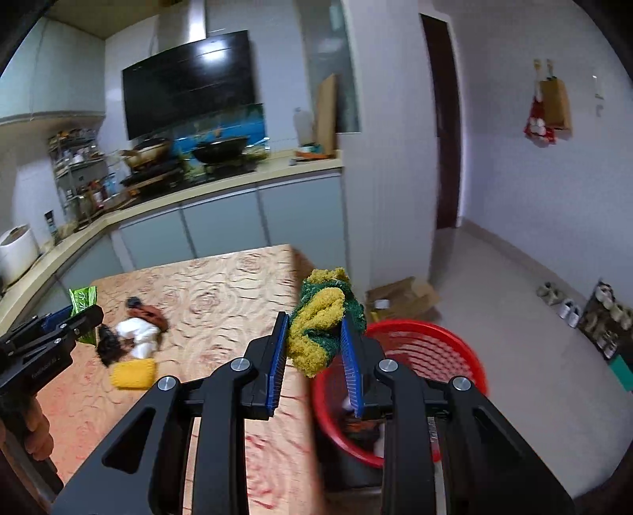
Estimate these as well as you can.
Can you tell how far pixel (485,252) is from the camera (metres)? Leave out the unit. 1.63
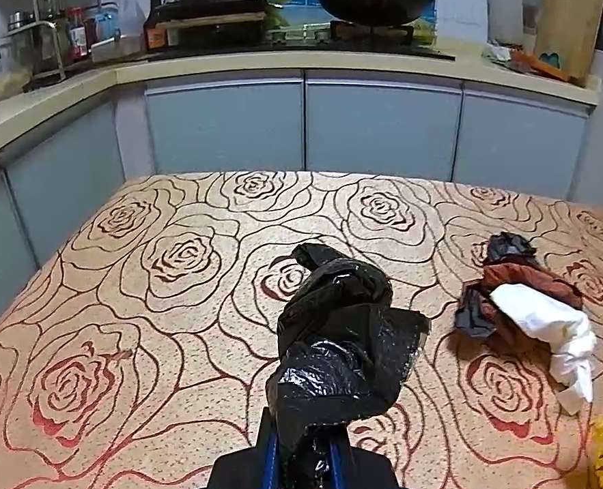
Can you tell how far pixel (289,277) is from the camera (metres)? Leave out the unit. 0.31
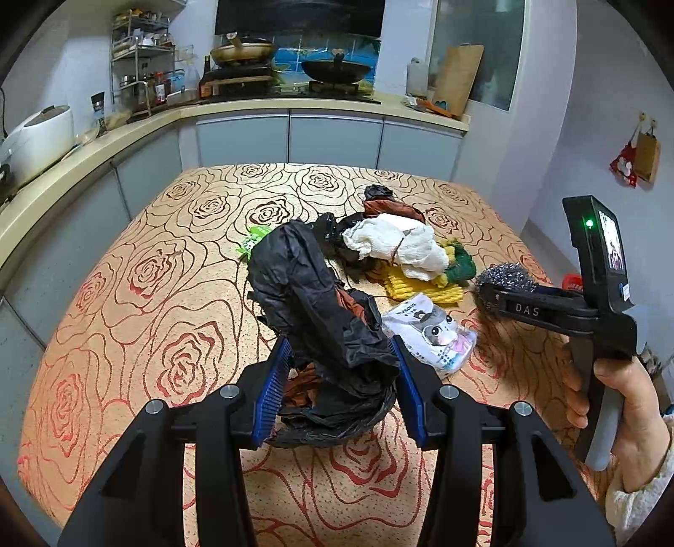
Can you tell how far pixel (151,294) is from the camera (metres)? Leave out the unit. 0.22
